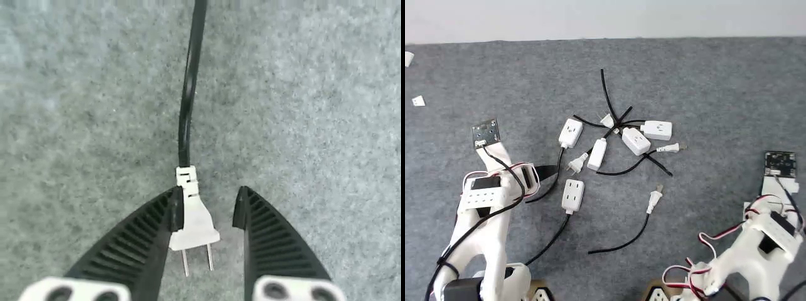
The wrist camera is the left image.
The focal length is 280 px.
The camera is separated from point 188,215 by 133 mm.
From where the picture was taken, point 211,255 is about 152 mm away.
Seen from the camera, point 58,285 lies at a depth of 71 mm.
The distance from the camera to point 353,140 is 180 mm.
The picture puts point 174,243 at a depth of 128 mm.
Measured from the camera, point 308,15 is 168 mm away.
